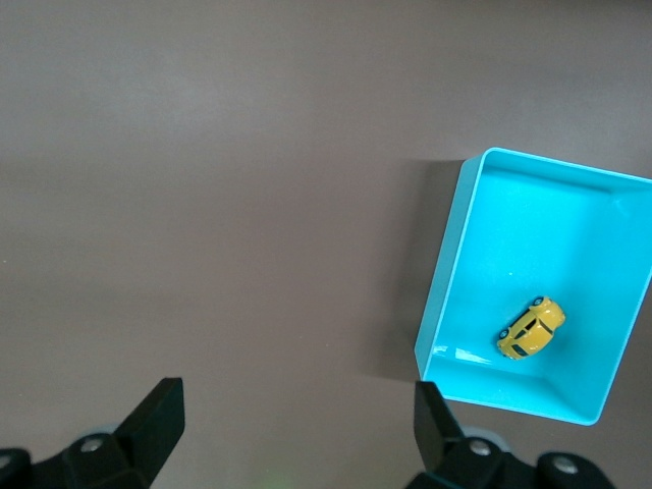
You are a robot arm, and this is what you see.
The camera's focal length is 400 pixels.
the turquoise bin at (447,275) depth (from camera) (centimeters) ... 48.8
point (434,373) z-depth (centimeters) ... 57.4
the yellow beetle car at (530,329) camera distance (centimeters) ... 55.9
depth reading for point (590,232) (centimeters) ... 56.5
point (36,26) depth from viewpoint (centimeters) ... 53.7
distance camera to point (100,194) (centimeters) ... 57.4
